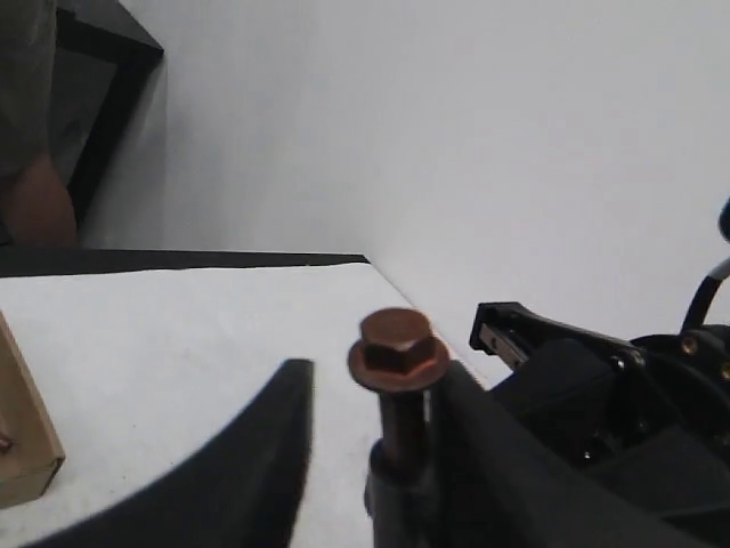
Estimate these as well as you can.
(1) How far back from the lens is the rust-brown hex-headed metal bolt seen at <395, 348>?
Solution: 10 cm
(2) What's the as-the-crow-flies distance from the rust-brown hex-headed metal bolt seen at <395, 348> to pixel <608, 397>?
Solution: 9 cm
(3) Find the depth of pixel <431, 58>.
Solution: 83 cm
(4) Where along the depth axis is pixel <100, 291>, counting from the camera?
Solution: 56 cm
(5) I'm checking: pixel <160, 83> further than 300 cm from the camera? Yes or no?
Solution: no
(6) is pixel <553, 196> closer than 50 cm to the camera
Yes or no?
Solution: no
